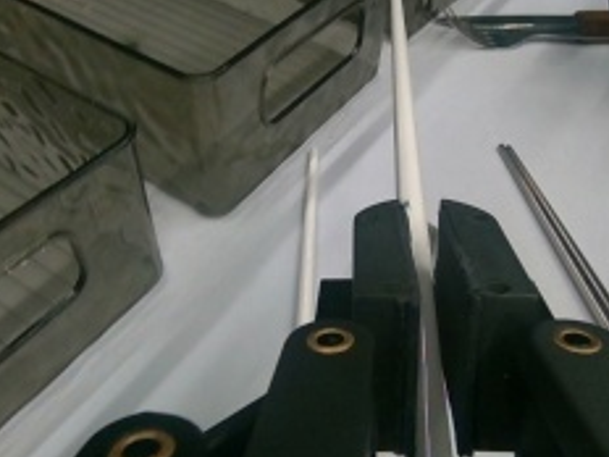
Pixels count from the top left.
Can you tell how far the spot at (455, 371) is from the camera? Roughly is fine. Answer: Approx. 8 centimeters
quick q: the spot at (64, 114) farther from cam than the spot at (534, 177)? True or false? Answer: False
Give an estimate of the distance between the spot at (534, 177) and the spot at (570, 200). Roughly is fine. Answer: Approx. 2 centimeters
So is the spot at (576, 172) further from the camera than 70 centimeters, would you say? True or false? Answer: False
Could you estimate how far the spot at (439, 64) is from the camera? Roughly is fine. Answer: Approx. 35 centimeters
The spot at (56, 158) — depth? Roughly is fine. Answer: Approx. 24 centimeters
